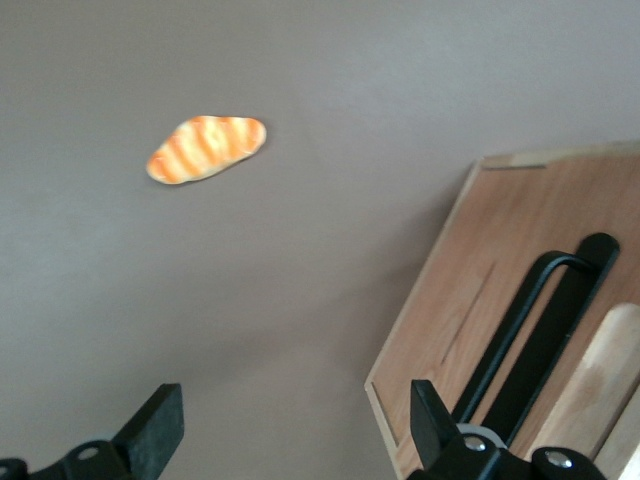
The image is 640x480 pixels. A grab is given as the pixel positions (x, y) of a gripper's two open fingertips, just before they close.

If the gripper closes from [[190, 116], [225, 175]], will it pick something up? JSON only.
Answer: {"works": true}

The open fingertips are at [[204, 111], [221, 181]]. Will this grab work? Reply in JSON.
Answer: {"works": true}

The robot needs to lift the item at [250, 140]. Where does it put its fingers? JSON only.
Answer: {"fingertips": [[191, 112], [223, 180]]}

